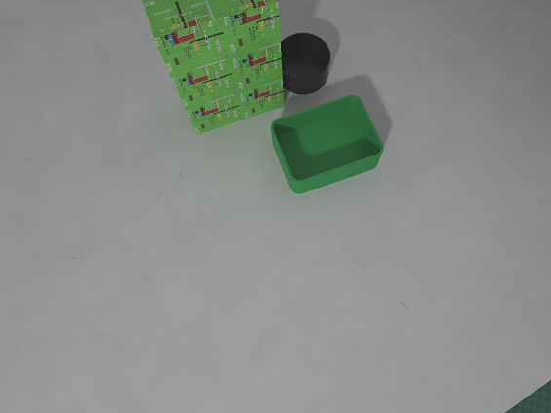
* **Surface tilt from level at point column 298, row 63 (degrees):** 0
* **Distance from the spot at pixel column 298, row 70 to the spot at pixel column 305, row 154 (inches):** 4
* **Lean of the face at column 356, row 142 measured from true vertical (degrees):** 90
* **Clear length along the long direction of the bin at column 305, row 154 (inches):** 4
